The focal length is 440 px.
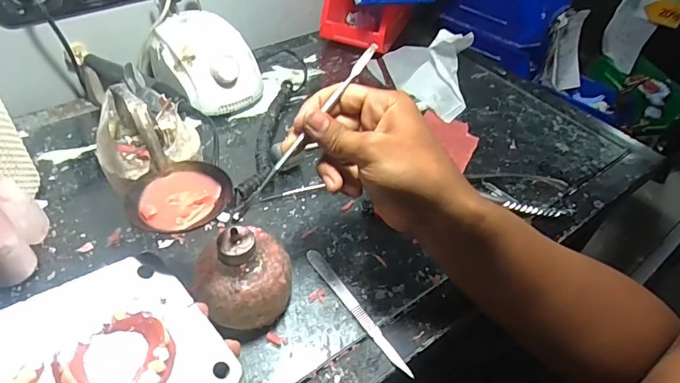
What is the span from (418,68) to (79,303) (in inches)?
19.44

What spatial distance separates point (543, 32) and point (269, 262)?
0.694m

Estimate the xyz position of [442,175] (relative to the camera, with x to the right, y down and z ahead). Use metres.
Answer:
(0.070, -0.011, 0.297)

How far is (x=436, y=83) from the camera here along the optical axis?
1.911 feet

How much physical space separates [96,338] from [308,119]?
19.1 cm

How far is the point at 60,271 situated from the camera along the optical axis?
37.6cm

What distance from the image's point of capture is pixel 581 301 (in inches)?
12.87

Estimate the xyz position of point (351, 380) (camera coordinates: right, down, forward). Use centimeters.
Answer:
(0.9, 14.3, 33.2)

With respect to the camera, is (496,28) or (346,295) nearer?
(346,295)

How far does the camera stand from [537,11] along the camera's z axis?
753mm

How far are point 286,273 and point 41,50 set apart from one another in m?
0.421

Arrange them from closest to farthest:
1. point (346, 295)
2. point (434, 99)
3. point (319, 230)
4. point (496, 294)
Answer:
point (496, 294), point (346, 295), point (319, 230), point (434, 99)

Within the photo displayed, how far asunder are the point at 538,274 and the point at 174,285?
0.845 ft

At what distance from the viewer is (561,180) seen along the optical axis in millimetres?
482

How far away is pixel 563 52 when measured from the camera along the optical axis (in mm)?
777

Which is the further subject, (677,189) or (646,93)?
(646,93)

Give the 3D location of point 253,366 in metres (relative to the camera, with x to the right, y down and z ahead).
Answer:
(-0.066, 0.133, 0.332)

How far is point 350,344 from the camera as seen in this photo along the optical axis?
0.350 metres

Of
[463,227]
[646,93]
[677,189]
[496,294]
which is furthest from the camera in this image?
[646,93]

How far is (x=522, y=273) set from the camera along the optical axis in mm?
323

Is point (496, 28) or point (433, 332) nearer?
point (433, 332)

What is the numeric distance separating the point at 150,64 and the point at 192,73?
0.109 m

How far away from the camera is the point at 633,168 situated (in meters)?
0.511
